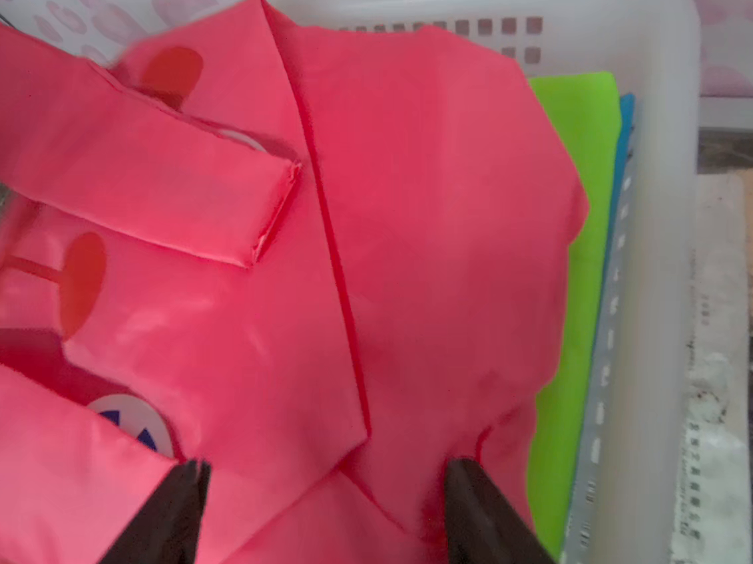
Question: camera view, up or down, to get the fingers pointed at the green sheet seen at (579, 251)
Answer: I'd say up.

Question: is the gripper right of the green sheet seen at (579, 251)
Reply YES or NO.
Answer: NO

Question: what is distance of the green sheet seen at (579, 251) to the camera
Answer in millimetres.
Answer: Roughly 138 mm.

